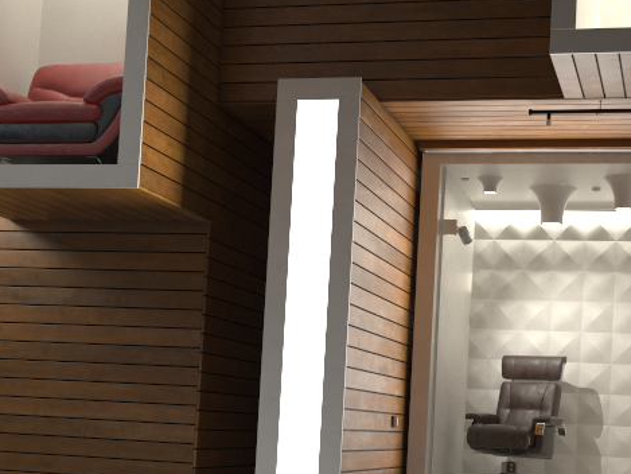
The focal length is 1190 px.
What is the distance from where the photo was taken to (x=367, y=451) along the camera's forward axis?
806 centimetres

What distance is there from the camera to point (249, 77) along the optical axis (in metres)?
8.56

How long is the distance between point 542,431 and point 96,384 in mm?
3533

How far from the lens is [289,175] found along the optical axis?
7829 mm

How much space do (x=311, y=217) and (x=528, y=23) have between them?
1.95m

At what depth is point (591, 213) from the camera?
10.6 m

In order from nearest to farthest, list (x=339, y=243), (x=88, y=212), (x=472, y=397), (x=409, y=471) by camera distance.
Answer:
1. (x=339, y=243)
2. (x=88, y=212)
3. (x=409, y=471)
4. (x=472, y=397)

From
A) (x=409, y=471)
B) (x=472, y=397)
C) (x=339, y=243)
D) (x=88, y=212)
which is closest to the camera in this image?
(x=339, y=243)

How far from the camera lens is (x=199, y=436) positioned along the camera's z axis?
27.2 ft

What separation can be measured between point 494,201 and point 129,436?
13.4 feet

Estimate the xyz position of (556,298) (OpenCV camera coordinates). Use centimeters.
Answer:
(216, 54, 1059)

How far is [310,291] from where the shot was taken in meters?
7.66

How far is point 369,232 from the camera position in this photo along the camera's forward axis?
8.03 meters

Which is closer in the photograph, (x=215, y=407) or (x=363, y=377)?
(x=363, y=377)

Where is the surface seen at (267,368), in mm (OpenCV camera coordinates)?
(-312, 845, 7658)

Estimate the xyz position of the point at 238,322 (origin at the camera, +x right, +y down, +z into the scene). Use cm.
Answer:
(-58, 65, 900)

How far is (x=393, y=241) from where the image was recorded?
8.69 meters

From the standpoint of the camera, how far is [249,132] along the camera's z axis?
9212 mm

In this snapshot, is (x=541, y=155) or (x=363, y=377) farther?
(x=541, y=155)

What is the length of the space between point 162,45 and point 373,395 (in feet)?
8.86

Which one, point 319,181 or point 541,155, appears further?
point 541,155

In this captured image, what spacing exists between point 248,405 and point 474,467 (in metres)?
2.49

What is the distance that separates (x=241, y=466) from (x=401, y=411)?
1.30 metres
